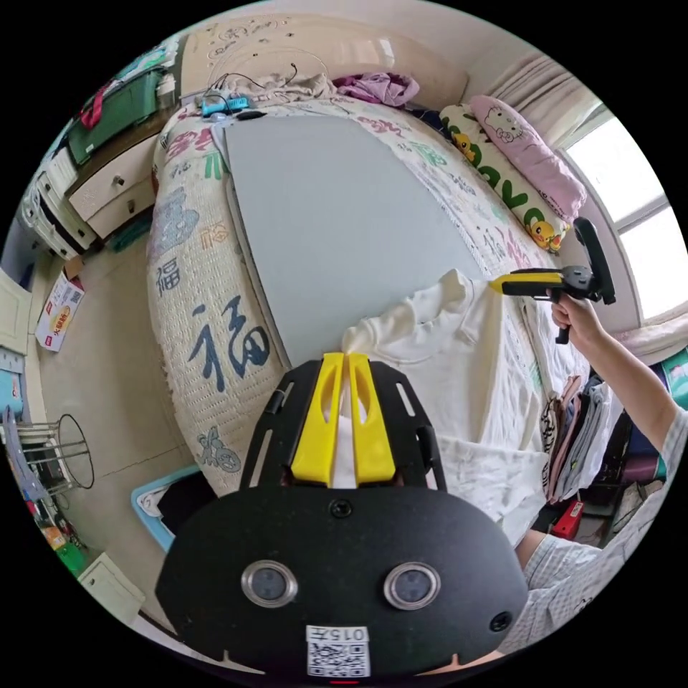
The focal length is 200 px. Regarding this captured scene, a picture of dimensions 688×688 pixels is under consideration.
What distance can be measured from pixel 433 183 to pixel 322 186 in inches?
11.74

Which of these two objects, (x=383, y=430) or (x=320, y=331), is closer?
(x=383, y=430)

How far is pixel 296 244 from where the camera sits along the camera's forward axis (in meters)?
0.217

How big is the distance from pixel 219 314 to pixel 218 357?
47 millimetres

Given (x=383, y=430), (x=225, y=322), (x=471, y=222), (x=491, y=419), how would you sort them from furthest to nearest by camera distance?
(x=471, y=222) → (x=491, y=419) → (x=225, y=322) → (x=383, y=430)

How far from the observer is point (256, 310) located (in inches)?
7.98

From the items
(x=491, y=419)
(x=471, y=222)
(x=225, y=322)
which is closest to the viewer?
(x=225, y=322)

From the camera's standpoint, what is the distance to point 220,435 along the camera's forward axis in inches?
6.93

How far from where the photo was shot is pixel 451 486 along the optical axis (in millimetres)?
210

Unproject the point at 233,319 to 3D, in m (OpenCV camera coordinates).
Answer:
(-0.121, -0.035, 0.195)

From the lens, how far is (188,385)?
0.177 meters

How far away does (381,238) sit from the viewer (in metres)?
0.254

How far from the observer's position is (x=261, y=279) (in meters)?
0.199

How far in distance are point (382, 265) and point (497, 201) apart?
70.6 centimetres

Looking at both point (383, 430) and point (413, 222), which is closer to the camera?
point (383, 430)

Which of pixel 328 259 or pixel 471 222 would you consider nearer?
pixel 328 259

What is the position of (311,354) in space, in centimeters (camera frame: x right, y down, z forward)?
(-3.5, 0.3, 19.9)

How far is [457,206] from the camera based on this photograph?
13.75 inches

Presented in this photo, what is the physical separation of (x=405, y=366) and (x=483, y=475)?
0.216 m

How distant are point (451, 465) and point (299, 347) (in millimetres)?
240

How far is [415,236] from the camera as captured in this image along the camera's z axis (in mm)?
275

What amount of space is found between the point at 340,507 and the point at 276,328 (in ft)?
0.595

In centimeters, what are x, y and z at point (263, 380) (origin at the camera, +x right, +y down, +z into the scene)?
(-8.4, 3.0, 19.4)
